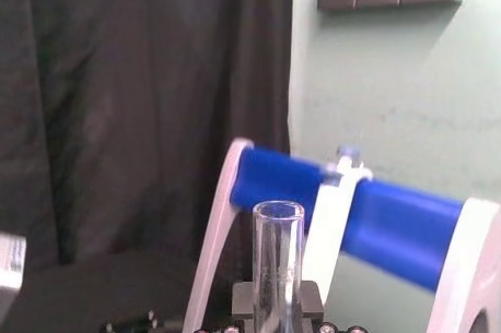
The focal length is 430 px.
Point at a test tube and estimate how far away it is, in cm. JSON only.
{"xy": [278, 271], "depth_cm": 13.9}
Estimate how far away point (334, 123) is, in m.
0.862
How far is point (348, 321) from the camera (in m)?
0.942
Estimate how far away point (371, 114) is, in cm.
79.7
